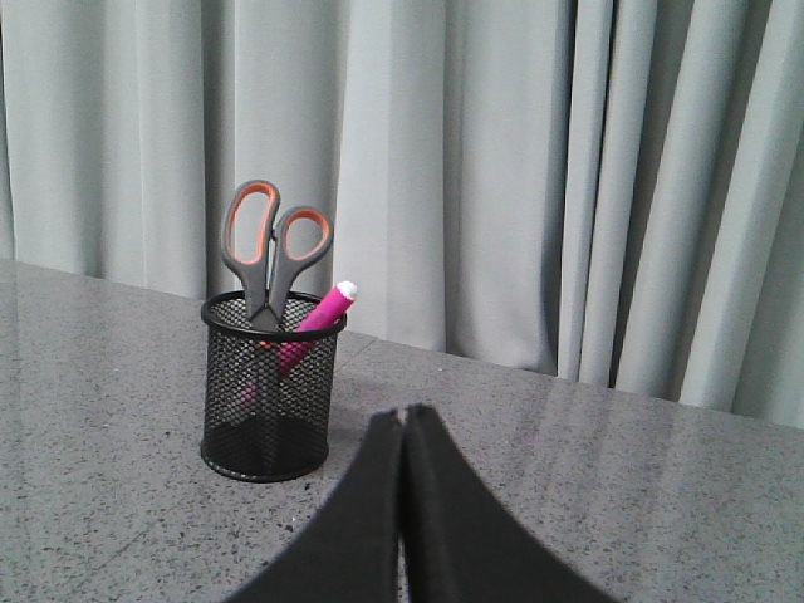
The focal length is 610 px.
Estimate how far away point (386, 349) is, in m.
0.617
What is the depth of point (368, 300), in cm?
64.4
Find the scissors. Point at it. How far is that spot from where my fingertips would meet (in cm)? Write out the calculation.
Where the fingertips would meet: at (410, 455), depth ~ 11.7 cm
Scissors: at (285, 266), depth ~ 42.7 cm
Ahead = object depth - fingertip depth = 42.7 - 11.7 = 31.0 cm
Right of the fingertips ~ -8.5 cm
Down from the fingertips ~ -4.7 cm
Total distance = sqrt(ahead**2 + right**2 + down**2) = sqrt(31.0**2 + (-8.5)**2 + (-4.7)**2) = 32.5 cm
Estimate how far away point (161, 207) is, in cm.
68.5
